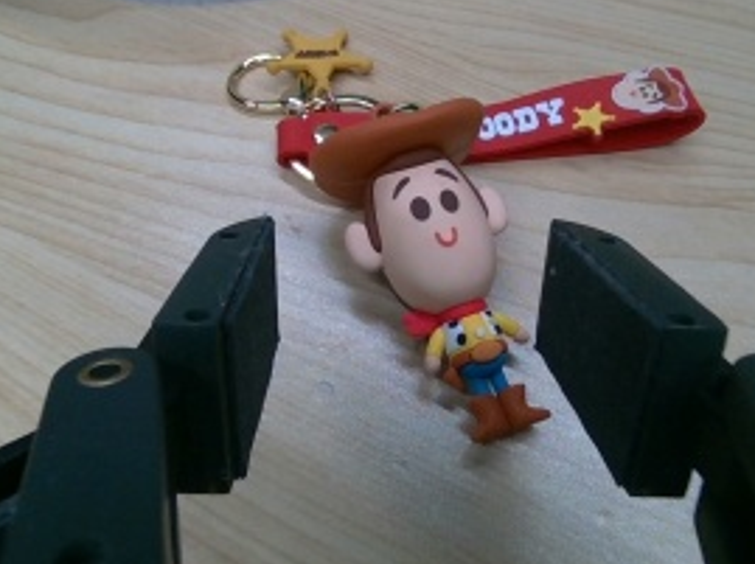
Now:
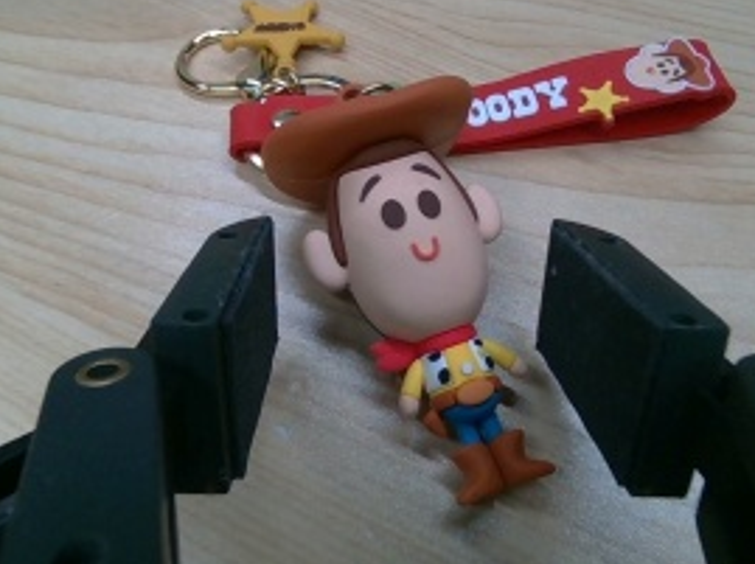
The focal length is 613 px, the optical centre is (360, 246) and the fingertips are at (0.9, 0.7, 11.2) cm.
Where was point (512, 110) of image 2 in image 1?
[516, 126]
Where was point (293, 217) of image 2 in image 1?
[330, 214]
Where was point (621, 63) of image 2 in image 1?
[609, 87]
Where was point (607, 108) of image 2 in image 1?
[597, 125]
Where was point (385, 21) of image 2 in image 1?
[406, 48]
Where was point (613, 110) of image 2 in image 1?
[601, 127]
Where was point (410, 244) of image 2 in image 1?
[434, 232]
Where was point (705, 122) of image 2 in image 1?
[680, 138]
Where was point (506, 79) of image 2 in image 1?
[512, 100]
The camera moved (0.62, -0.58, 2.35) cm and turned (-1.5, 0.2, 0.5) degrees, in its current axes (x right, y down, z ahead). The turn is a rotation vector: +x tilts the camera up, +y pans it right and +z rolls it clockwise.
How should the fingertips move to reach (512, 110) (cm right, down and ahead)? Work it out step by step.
In image 1: (516, 126)
Lens distortion: small
With the camera's turn undone = (516, 126) rotated by (1.5, -0.2, -0.5) degrees = (513, 108)
Disparity in y = 108 - 110 = -2 px, too small to triangulate
Estimated depth ≈ 13.3 cm
Right of the camera = (x - centre x) · depth / focal length = (512 - 360) · 13.3 / 613 = 3.3 cm
Down from the camera = (y - centre y) · depth / focal length = (110 - 246) · 13.3 / 613 = -3.0 cm
Offset = (right, down, depth) - fingertips = (3.3, -3.0, 13.3) - (0.9, 0.7, 11.2) = (2.4, -3.7, 2.1) cm
Between the fingers? no
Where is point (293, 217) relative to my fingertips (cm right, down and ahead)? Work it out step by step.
In image 1: (330, 214)
Lens distortion: small
With the camera's turn undone = (330, 214) rotated by (1.5, -0.2, -0.5) degrees = (327, 198)
Disparity in x = 327 - 293 = 34 px
Pixels from centre = 327 - 360 = -33 px
Depth = (focal length · move right - pixels from centre · move ahead) / disparity = (613 · 0.62 - (-33) · 2.35) / 34 = (380.06 - (-77.55)) / 34 = 457.61 / 34 = 13.5 cm
Right of the camera = (x - centre x) · depth / focal length = (293 - 360) · 13.5 / 613 = -1.5 cm
Down from the camera = (y - centre y) · depth / focal length = (217 - 246) · 13.5 / 613 = -0.6 cm
Offset = (right, down, depth) - fingertips = (-1.5, -0.6, 13.5) - (0.9, 0.7, 11.2) = (-2.4, -1.3, 2.3) cm
Between the fingers? no
